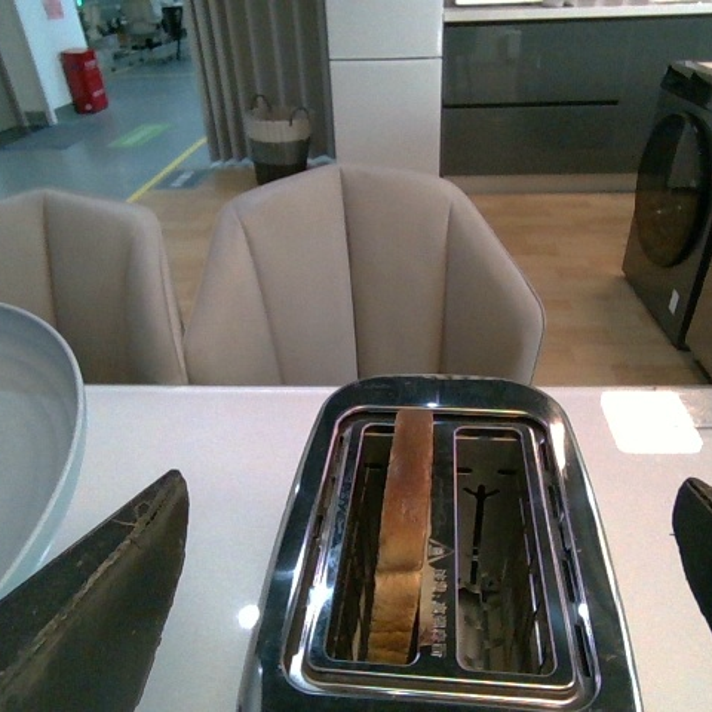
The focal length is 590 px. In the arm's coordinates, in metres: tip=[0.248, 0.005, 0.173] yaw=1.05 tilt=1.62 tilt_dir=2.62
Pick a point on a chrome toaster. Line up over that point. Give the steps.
Chrome toaster: pixel (582, 623)
Where the gripper would land: below the image
Gap right in the image ≈ 0.069 m
Gap up in the image ≈ 0.086 m
Image right, in the arm's axes = (cos(yaw), sin(yaw)) = (cos(1.05), sin(1.05)) = (0.498, 0.867)
Image up, in the arm's axes = (-sin(yaw), cos(yaw)) = (-0.867, 0.498)
Move = gap right × image right + gap up × image up = 0.069 × (0.498, 0.867) + 0.086 × (-0.867, 0.498) = (-0.040, 0.103) m
Target = tip + move = (0.248, 0.005) + (-0.040, 0.103) = (0.208, 0.108) m
Distance to move = √((-0.040)² + 0.103²) = 0.110 m
Lined up to begin with (within 0.02 m)? 0.110 ≥ 0.02, so no
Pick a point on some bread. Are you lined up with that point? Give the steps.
Bread: pixel (401, 534)
Where the gripper would land: below the image
Gap right in the image ≈ -0.003 m
Gap up in the image ≈ 0.102 m
Image right, in the arm's axes = (cos(yaw), sin(yaw)) = (cos(1.05), sin(1.05)) = (0.498, 0.867)
Image up, in the arm's axes = (-sin(yaw), cos(yaw)) = (-0.867, 0.498)
Move = gap right × image right + gap up × image up = -0.003 × (0.498, 0.867) + 0.102 × (-0.867, 0.498) = (-0.090, 0.048) m
Target = tip + move = (0.248, 0.005) + (-0.090, 0.048) = (0.158, 0.053) m
Distance to move = √((-0.090)² + 0.048²) = 0.102 m
Lined up (within 0.02 m)? 0.102 ≥ 0.02, so no
